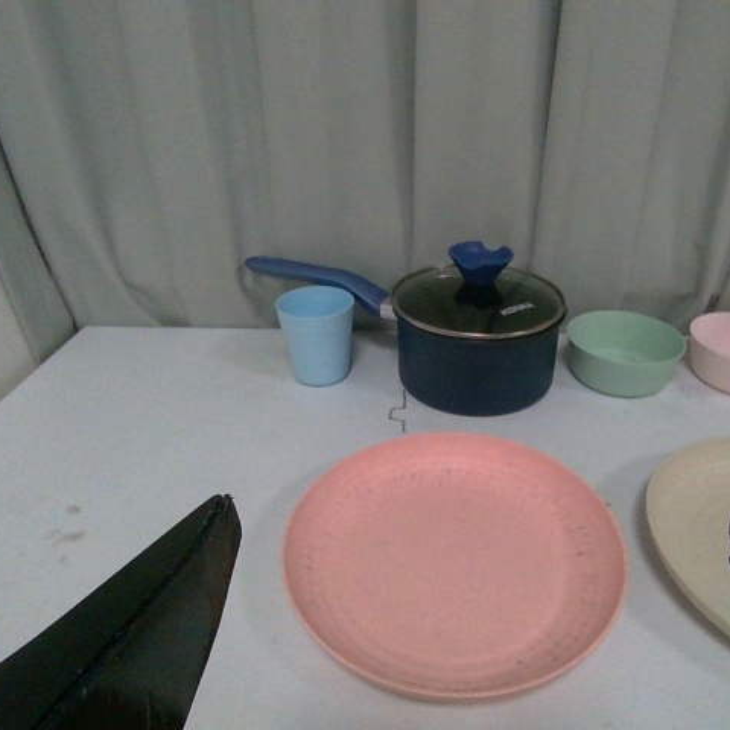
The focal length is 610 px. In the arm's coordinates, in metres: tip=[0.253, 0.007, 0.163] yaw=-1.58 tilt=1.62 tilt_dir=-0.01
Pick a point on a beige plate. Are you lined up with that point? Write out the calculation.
Beige plate: at (698, 510)
Where the gripper would land if lowered straight down: below the image
Offset right in the image ≈ 0.207 m
Offset up in the image ≈ 0.276 m
Image right, in the arm's axes = (cos(yaw), sin(yaw)) = (cos(-1.58), sin(-1.58)) = (-0.009, -1.000)
Image up, in the arm's axes = (-sin(yaw), cos(yaw)) = (1.000, -0.009)
Move = offset right · image right + offset up · image up = 0.207 · (-0.009, -1.000) + 0.276 · (1.000, -0.009) = (0.274, -0.209) m
Target = tip + move = (0.253, 0.007) + (0.274, -0.209) = (0.527, -0.202) m
Length of the move = √(0.274² + (-0.209)²) = 0.345 m
Lined up (within 0.02 m)? 0.345 ≥ 0.02, so no
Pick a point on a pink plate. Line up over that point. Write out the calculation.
Pink plate: at (455, 560)
Where the gripper would land if lowered straight down: below the image
Offset right in the image ≈ 0.024 m
Offset up in the image ≈ 0.242 m
Image right, in the arm's axes = (cos(yaw), sin(yaw)) = (cos(-1.58), sin(-1.58)) = (-0.009, -1.000)
Image up, in the arm's axes = (-sin(yaw), cos(yaw)) = (1.000, -0.009)
Move = offset right · image right + offset up · image up = 0.024 · (-0.009, -1.000) + 0.242 · (1.000, -0.009) = (0.242, -0.026) m
Target = tip + move = (0.253, 0.007) + (0.242, -0.026) = (0.495, -0.019) m
Length of the move = √(0.242² + (-0.026)²) = 0.243 m
Lined up before moving (within 0.02 m)? 0.243 ≥ 0.02, so no
